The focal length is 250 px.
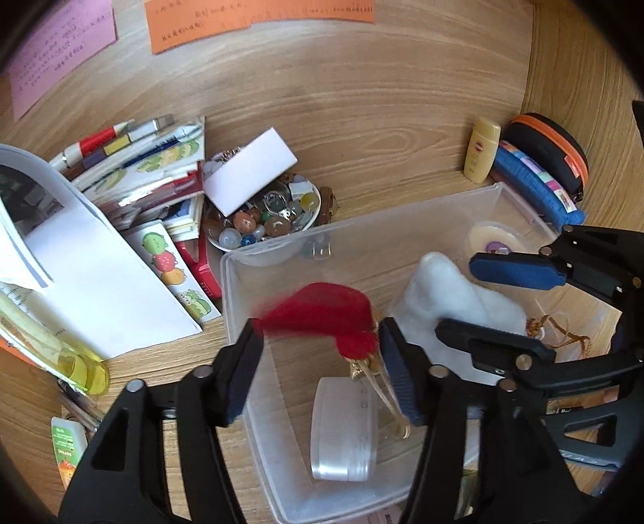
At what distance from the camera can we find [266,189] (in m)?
0.203

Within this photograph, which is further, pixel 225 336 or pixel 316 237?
pixel 225 336

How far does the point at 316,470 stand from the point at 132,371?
0.654 ft

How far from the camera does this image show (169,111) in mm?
164

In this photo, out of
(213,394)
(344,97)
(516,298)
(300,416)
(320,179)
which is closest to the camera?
(213,394)

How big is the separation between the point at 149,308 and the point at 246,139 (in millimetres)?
179

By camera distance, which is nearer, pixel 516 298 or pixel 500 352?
pixel 500 352

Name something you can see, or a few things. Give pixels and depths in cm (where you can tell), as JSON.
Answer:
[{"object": "wooden desk", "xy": [402, 133], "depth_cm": 27.0}, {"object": "translucent case", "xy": [343, 427], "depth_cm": 9.3}, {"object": "yellow tube", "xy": [478, 151], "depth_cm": 28.1}, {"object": "blue pencil case", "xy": [539, 190]}, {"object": "red velvet pouch", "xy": [322, 315]}, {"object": "clear plastic bin", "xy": [237, 290]}]

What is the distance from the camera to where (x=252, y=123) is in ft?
0.677

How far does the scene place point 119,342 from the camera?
0.547 ft

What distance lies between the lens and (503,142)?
0.916 feet

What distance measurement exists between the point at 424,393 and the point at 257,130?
0.805ft

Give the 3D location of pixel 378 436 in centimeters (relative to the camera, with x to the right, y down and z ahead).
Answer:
(4.0, 12.3, 13.8)

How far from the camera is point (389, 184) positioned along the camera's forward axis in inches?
12.56

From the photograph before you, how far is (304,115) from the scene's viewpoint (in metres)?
0.219

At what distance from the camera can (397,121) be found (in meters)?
0.256

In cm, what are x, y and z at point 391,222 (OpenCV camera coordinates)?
(5.0, -2.8, 17.5)

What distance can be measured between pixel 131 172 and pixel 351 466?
20.1 centimetres
